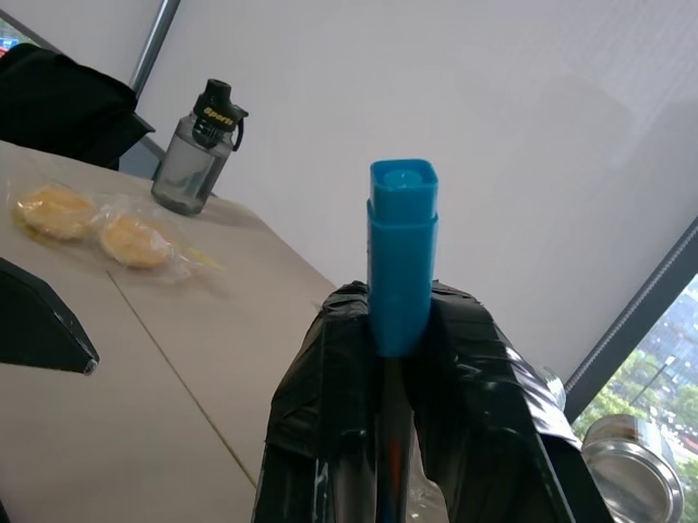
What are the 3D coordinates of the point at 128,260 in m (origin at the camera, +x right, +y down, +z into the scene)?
(-0.216, -0.001, 0.429)

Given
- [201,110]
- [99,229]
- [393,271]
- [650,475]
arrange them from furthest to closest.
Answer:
[201,110] > [99,229] > [650,475] > [393,271]

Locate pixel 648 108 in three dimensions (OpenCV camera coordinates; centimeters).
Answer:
(43.3, -21.9, 61.0)

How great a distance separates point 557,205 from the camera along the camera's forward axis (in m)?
0.665

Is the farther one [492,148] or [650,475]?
[492,148]

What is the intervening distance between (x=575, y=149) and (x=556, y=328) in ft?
0.899

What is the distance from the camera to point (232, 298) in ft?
1.610

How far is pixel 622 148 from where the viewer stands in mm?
625

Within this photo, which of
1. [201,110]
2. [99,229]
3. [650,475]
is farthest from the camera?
[201,110]

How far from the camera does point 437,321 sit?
0.239 ft

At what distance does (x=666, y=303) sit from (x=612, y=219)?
13.6 cm

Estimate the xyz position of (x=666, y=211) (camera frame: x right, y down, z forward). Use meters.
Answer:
(0.449, -0.070, 0.597)

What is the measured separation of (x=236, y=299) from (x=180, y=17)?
100.6 centimetres

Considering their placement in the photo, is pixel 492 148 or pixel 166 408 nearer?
pixel 166 408

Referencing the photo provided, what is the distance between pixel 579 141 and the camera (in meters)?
0.653

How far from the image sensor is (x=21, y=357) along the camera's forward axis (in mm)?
134

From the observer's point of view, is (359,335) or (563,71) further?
(563,71)

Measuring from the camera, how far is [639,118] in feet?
2.019

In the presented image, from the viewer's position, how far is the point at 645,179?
61.0 centimetres

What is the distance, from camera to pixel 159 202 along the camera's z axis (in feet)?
2.108

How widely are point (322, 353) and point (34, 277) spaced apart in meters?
0.123

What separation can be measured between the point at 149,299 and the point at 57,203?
0.408 ft

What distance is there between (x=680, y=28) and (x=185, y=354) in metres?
0.751
